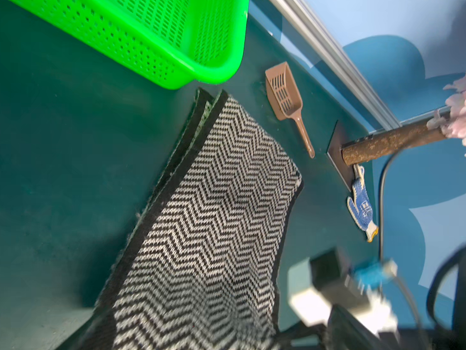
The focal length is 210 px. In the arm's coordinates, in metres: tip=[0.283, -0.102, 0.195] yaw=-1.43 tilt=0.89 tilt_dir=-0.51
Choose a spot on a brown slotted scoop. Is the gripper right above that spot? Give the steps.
Brown slotted scoop: pixel (283, 93)
Going straight down, the gripper lands at: (127, 259)
Gap right in the picture: about 0.279 m
Gap up in the picture: about 0.283 m
Picture right, in the arm's axes = (cos(yaw), sin(yaw)) = (cos(-1.43), sin(-1.43)) = (0.140, -0.990)
Picture up, in the arm's axes = (-sin(yaw), cos(yaw)) = (0.990, 0.140)
Move = gap right * picture right + gap up * picture up = 0.279 * (0.140, -0.990) + 0.283 * (0.990, 0.140) = (0.319, -0.237) m
New position = tip + move = (0.283, -0.102) + (0.319, -0.237) = (0.602, -0.339) m
Length of the move = sqrt(0.319^2 + (-0.237)^2) = 0.397 m
Lined up (within 0.02 m)? 0.397 >= 0.02, so no
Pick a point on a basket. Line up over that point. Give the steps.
Basket: pixel (170, 27)
Going straight down, the gripper lands at: (127, 259)
Gap right in the picture: about 0.033 m
Gap up in the picture: about 0.284 m
Picture right, in the arm's axes = (cos(yaw), sin(yaw)) = (cos(-1.43), sin(-1.43)) = (0.140, -0.990)
Picture up, in the arm's axes = (-sin(yaw), cos(yaw)) = (0.990, 0.140)
Move = gap right * picture right + gap up * picture up = 0.033 * (0.140, -0.990) + 0.284 * (0.990, 0.140) = (0.286, 0.007) m
New position = tip + move = (0.283, -0.102) + (0.286, 0.007) = (0.569, -0.095) m
Length of the move = sqrt(0.286^2 + 0.007^2) = 0.286 m
Lined up before the move (within 0.02 m)? 0.286 >= 0.02, so no
